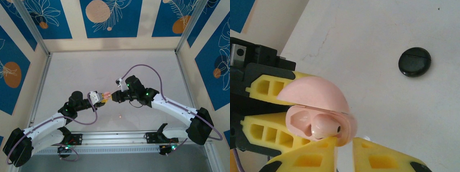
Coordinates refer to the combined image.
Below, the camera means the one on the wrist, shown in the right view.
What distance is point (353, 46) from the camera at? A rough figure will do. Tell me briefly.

About 365 millimetres from the camera.

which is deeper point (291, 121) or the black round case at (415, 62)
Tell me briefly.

The farther one is the black round case at (415, 62).

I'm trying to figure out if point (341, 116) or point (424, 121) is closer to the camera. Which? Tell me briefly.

Closer: point (341, 116)

